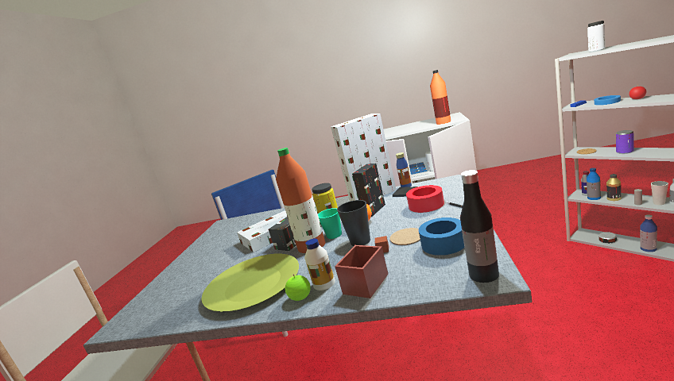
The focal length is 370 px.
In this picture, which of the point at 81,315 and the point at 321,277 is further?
the point at 81,315

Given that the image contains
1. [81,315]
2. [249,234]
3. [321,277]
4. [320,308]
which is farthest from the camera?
[81,315]

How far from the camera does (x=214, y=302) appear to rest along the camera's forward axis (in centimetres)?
92.6

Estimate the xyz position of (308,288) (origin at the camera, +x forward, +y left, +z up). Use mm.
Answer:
(853, 65, -228)

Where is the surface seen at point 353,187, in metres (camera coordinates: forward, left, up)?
(1.332, -0.059, 0.010)

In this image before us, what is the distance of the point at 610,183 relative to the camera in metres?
2.039

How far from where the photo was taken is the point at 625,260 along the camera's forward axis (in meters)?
2.002

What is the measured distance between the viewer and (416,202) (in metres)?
1.157

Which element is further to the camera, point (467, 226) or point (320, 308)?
point (320, 308)

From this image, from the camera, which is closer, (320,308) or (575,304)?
(320,308)

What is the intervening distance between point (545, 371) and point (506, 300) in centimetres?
106.9

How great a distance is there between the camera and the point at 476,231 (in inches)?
28.41

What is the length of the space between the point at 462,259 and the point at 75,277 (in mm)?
1615

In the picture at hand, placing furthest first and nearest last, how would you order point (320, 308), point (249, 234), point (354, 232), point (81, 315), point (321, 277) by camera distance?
point (81, 315)
point (249, 234)
point (354, 232)
point (321, 277)
point (320, 308)

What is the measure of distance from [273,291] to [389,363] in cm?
108.2

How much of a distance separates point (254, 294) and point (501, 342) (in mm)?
1300

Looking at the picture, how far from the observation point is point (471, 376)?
155.6 centimetres

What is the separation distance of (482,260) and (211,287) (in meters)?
0.697

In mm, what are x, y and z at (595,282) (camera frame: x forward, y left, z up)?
(1898, -1335, -478)

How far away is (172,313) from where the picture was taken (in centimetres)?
95.6

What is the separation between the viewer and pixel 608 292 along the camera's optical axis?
181.4 cm

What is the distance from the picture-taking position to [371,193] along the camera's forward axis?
1226 millimetres

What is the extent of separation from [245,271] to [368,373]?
98.4cm
